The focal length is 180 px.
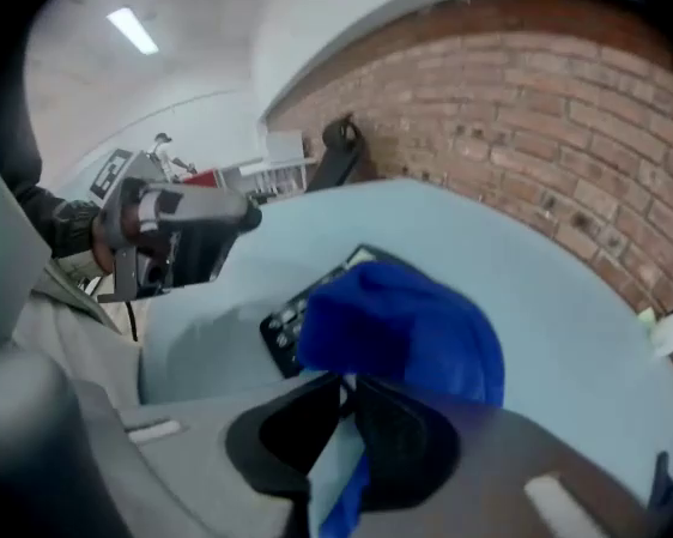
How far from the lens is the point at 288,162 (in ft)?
4.792

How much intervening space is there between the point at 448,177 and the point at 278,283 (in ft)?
2.047

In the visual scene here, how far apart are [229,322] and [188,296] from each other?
0.114 metres

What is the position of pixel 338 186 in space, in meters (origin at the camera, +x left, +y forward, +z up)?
(-0.005, 0.743, 0.351)

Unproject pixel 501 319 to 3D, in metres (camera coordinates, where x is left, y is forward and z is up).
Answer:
(-0.192, 0.160, -0.055)

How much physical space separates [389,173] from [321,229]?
0.606m

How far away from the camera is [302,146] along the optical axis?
4.859 ft

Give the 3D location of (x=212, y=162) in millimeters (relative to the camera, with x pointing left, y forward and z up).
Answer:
(2276, 2786, 1982)

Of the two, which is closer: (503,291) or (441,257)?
(503,291)

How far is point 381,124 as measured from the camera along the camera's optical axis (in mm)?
688

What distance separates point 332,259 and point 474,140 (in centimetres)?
55.4

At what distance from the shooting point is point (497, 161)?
35.5 centimetres

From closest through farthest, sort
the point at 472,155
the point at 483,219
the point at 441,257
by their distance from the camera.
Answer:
the point at 441,257
the point at 483,219
the point at 472,155

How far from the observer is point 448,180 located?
524mm

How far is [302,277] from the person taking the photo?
24.9 centimetres

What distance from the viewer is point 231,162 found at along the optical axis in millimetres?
2908

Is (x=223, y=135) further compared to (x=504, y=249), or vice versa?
(x=223, y=135)

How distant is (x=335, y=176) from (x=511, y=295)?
2.513 feet

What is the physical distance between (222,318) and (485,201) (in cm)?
68.1

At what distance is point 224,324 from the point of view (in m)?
0.197

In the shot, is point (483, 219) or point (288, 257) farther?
point (483, 219)

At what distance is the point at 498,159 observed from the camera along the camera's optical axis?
1.151 feet

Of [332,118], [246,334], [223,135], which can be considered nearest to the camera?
[246,334]
